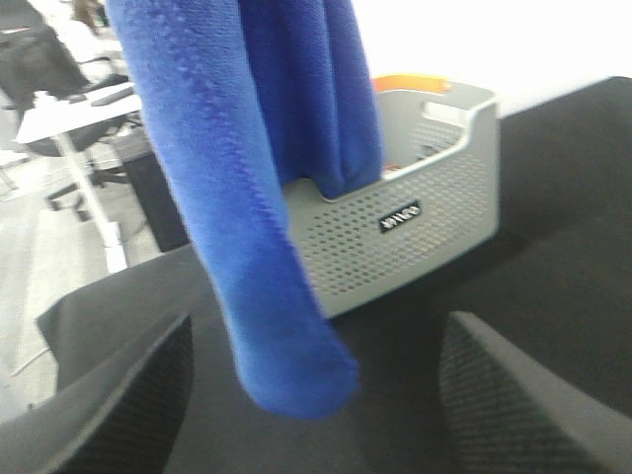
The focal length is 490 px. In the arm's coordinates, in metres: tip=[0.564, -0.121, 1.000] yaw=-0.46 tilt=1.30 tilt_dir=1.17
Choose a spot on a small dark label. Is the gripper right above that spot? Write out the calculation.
Small dark label: pixel (400, 217)
Spot straight below the gripper: below the image
Gap right in the image ≈ 0.049 m
Gap up in the image ≈ 0.319 m
Image right, in the arm's axes = (cos(yaw), sin(yaw)) = (cos(-0.46), sin(-0.46)) = (0.896, -0.444)
Image up, in the arm's axes = (-sin(yaw), cos(yaw)) = (0.444, 0.896)
Move = gap right · image right + gap up · image up = 0.049 · (0.896, -0.444) + 0.319 · (0.444, 0.896) = (0.186, 0.264) m
Goal = tip + move = (0.564, -0.121) + (0.186, 0.264) = (0.750, 0.143) m
Length of the move = √(0.186² + 0.264²) = 0.323 m
Lined up (within 0.02 m)? 0.323 ≥ 0.02, so no
